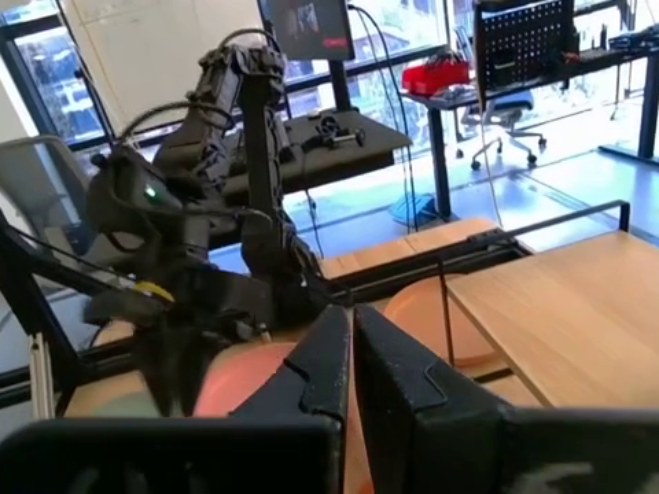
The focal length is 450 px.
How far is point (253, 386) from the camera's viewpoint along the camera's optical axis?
592 mm

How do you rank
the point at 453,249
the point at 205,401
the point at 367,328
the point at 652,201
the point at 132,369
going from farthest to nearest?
1. the point at 652,201
2. the point at 453,249
3. the point at 132,369
4. the point at 205,401
5. the point at 367,328

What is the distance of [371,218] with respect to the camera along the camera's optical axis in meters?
2.99

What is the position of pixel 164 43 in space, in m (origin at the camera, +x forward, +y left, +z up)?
(2.765, 1.057, 1.301)

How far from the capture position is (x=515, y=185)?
10.167 ft

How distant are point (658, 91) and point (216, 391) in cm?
325.4

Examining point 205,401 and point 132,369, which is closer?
point 205,401

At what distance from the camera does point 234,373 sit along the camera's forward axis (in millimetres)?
622

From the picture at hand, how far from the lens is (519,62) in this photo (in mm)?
2146

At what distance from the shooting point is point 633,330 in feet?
1.15

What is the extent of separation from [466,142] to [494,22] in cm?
156.2

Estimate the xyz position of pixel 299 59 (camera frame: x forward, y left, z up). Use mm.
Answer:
(1147, 78, 486)

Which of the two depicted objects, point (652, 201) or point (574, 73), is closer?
point (574, 73)

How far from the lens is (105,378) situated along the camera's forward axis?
67.0 centimetres

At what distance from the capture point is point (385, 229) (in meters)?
2.81

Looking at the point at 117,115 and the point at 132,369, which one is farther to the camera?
the point at 117,115

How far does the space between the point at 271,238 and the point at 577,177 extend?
2.98m

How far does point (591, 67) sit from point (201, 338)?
255.2 centimetres

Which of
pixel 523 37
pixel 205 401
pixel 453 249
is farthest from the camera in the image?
pixel 523 37

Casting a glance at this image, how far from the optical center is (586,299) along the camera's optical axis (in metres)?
0.39

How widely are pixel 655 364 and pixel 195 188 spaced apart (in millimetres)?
401

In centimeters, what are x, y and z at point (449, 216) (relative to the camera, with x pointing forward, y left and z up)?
(280.5, -74.2, 19.2)

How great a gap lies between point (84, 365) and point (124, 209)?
423 millimetres
